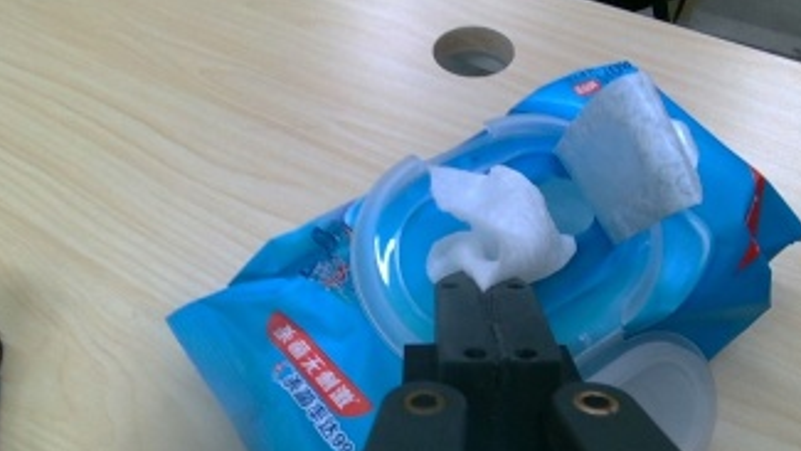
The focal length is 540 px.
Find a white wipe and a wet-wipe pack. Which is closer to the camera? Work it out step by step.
White wipe: pixel (627, 154), depth ≈ 14.3 cm
Wet-wipe pack: pixel (294, 338), depth ≈ 18.6 cm
Compare the depths: 14.3 < 18.6
Closer to the camera: white wipe
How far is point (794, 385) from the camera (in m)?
0.211
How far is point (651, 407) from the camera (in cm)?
18.6
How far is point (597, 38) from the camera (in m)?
0.327
